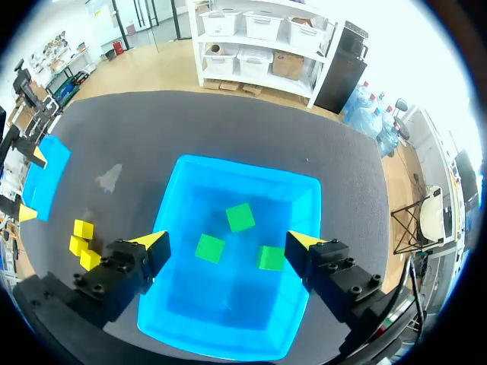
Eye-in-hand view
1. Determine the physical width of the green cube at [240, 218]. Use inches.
Around 1.1 inches across.
